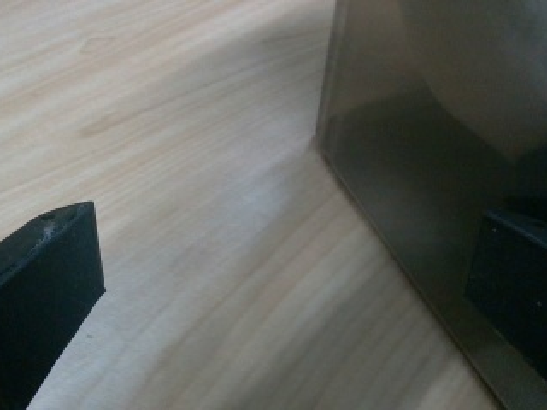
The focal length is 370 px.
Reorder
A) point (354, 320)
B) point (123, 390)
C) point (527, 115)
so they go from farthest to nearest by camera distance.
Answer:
point (354, 320) > point (123, 390) > point (527, 115)

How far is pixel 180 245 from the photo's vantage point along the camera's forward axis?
5.75 inches

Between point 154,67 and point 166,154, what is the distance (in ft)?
0.205

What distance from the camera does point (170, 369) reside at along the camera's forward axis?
4.81 inches

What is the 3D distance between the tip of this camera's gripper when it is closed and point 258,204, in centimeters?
4.8

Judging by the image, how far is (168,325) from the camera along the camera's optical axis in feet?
0.425

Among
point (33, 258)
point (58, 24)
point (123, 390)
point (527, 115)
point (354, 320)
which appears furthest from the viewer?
point (58, 24)

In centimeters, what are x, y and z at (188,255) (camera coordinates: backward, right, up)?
(-14.4, -3.3, -2.0)

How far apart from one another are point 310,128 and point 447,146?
0.094m

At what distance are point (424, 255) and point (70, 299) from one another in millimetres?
105

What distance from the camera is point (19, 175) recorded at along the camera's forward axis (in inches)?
6.08

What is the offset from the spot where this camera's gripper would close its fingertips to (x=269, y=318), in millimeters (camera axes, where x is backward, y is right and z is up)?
(-21, -3, -34)

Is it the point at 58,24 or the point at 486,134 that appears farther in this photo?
the point at 58,24

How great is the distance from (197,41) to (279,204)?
119mm

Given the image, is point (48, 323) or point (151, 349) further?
point (151, 349)

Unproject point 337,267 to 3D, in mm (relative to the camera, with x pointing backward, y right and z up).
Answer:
(-149, 25, -25)

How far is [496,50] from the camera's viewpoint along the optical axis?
0.096 meters

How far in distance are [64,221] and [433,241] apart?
102 mm

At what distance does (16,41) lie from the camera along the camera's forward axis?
0.654ft

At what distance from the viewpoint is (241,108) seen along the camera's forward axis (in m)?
0.190

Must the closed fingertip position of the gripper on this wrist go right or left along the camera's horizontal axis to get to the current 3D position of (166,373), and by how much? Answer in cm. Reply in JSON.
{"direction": "left", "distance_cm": 3.7}

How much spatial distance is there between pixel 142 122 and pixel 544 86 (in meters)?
0.155

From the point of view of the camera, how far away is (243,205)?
0.522ft

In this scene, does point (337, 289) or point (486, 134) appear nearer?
point (486, 134)

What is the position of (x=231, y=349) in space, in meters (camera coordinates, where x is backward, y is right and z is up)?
(-0.128, -0.015, -0.050)

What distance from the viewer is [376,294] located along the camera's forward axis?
145mm

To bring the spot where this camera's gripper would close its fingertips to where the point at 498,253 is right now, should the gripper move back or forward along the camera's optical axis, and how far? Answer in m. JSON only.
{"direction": "back", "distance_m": 0.031}
